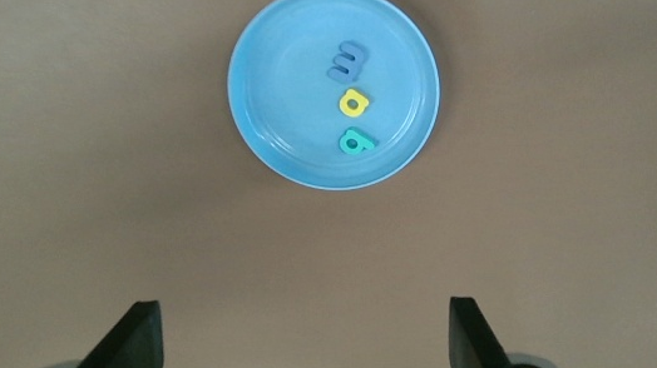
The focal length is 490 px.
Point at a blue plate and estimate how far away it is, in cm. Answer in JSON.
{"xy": [322, 43], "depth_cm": 46.0}
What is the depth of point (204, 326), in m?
0.60
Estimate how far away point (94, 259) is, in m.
0.57
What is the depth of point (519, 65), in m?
0.46
